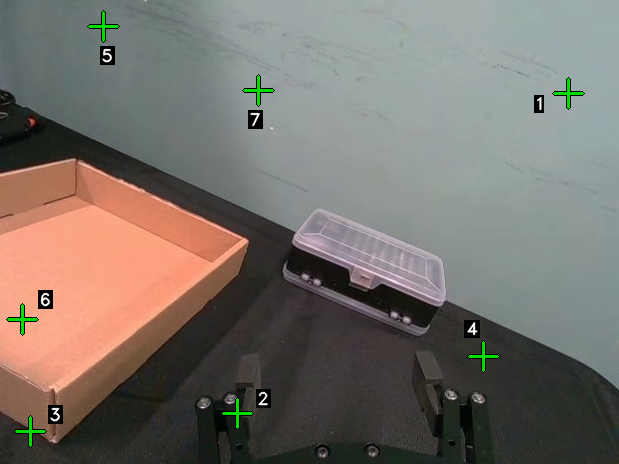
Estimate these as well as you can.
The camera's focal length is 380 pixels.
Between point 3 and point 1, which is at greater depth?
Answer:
point 1
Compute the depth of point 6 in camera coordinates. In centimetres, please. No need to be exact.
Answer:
about 25 cm
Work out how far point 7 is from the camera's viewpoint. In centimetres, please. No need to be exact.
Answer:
about 71 cm
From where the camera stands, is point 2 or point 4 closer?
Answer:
point 2
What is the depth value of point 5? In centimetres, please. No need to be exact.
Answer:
about 78 cm
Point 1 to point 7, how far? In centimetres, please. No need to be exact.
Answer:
about 51 cm
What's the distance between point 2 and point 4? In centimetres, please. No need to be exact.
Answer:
about 33 cm
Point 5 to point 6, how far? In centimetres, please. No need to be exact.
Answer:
about 76 cm
